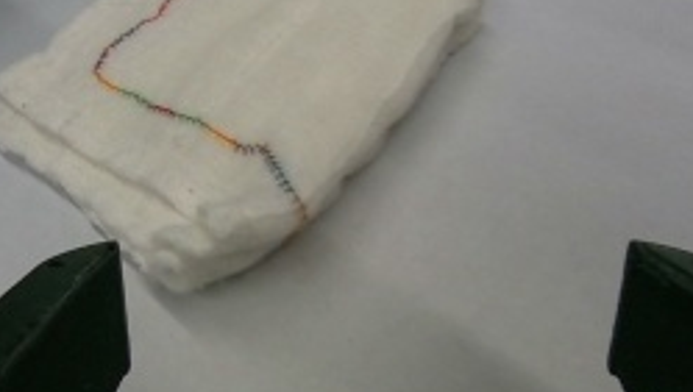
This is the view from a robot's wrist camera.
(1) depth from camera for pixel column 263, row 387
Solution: I'd estimate 146 millimetres.
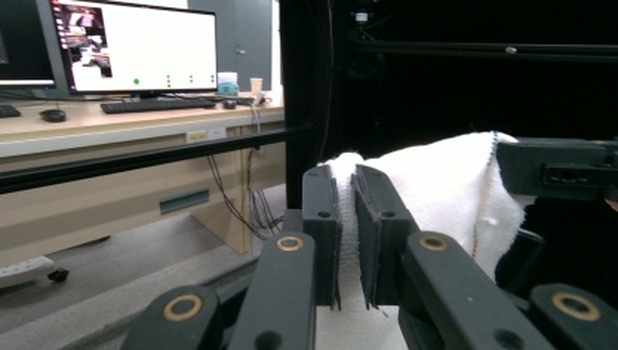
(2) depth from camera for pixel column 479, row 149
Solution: I'd estimate 148 millimetres.
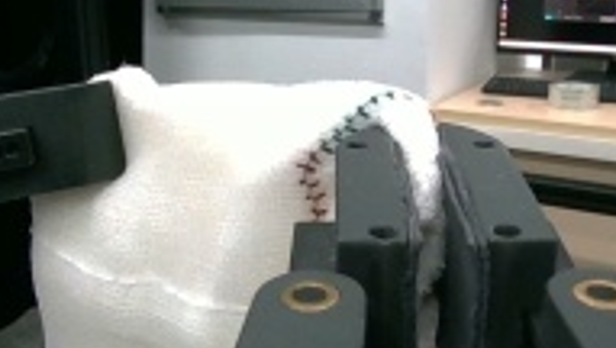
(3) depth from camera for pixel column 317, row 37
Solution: I'd estimate 1582 millimetres.
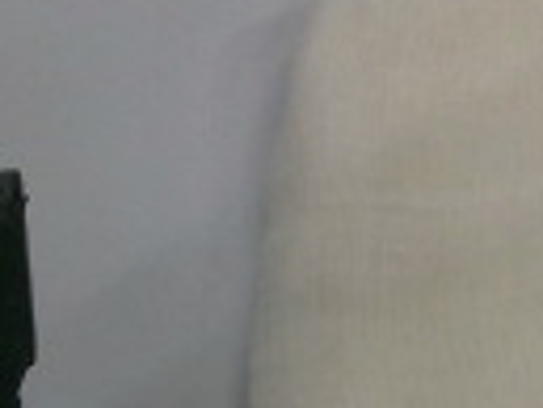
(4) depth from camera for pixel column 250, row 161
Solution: I'd estimate 178 millimetres.
